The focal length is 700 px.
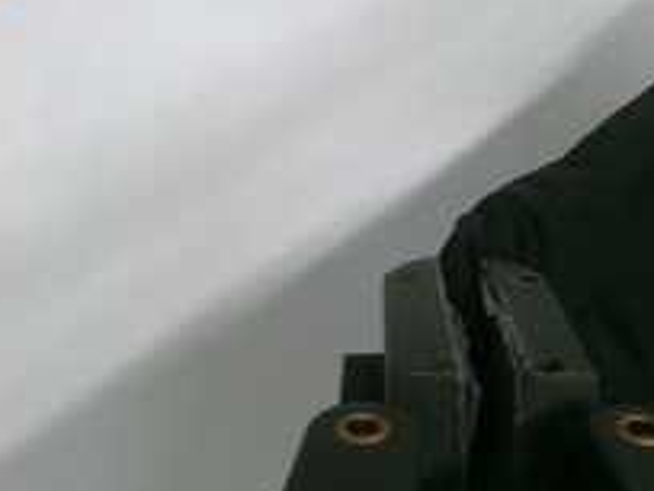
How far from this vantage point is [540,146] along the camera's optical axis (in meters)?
0.26

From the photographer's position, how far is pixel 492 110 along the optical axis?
0.853 feet

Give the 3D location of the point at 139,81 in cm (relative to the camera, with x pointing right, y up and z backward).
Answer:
(-6.3, 5.5, -24.5)

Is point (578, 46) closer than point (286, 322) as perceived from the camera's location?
No

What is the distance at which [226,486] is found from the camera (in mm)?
178

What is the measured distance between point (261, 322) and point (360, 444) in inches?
5.38

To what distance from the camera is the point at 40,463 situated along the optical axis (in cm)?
17.8

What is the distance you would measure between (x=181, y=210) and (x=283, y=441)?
3.13 inches

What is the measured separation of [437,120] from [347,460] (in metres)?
0.20

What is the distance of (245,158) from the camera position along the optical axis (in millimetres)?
235

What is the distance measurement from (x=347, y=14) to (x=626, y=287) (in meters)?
0.16

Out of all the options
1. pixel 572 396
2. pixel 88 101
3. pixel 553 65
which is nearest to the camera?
pixel 572 396

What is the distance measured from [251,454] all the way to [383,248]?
0.248ft

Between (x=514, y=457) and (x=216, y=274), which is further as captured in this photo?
(x=216, y=274)

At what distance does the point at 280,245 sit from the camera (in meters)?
0.22

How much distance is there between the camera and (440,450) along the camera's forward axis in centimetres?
7.9

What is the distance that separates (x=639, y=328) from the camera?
18.7 cm

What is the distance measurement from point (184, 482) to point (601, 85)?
21.9cm

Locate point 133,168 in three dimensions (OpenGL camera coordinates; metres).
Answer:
(-0.060, 0.024, -0.227)

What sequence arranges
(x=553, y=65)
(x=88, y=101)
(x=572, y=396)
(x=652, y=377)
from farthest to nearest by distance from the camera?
(x=553, y=65), (x=88, y=101), (x=652, y=377), (x=572, y=396)

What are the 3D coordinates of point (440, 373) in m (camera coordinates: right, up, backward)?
(0.013, -0.015, -0.079)

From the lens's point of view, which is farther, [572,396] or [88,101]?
[88,101]

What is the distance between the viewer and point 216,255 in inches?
8.46
